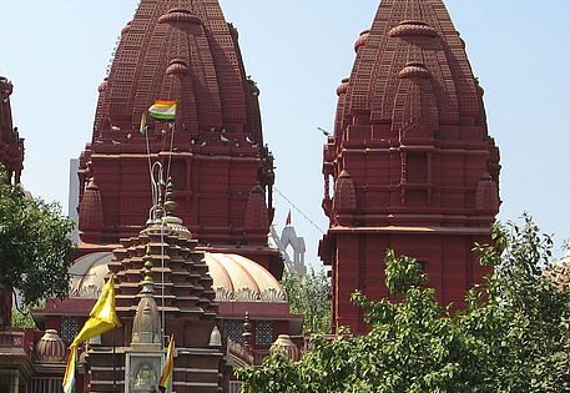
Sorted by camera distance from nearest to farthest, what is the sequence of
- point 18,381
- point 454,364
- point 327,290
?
point 454,364
point 18,381
point 327,290

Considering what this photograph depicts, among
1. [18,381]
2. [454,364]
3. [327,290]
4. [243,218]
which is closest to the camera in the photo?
[454,364]

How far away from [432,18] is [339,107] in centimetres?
509

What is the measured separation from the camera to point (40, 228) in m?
38.2

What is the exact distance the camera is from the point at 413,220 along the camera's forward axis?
61.0m

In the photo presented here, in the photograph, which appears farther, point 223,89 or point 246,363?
point 223,89

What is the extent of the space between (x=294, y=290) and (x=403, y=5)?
620 inches

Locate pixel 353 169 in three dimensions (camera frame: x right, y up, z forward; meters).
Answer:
(2.23, 0.89, 62.03)

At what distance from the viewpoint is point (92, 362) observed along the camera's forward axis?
42.6 meters

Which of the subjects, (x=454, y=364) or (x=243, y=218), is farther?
(x=243, y=218)

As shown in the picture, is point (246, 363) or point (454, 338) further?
point (246, 363)

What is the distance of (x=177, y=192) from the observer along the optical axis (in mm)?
60626

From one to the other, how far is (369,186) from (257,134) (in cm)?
649

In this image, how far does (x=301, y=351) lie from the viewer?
162ft

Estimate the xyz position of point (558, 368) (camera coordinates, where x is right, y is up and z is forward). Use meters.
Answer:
(4.39, -2.77, 30.79)

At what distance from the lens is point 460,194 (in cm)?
6147

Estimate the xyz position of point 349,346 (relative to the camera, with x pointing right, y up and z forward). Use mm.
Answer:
(1069, -2471, 31431)

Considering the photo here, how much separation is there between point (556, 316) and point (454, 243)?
91.4 ft

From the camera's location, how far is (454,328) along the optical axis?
30.6 m

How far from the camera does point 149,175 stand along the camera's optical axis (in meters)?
61.8

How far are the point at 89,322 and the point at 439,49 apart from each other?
30369mm

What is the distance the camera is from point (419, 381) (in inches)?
1175

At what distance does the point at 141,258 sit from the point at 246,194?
1721 cm
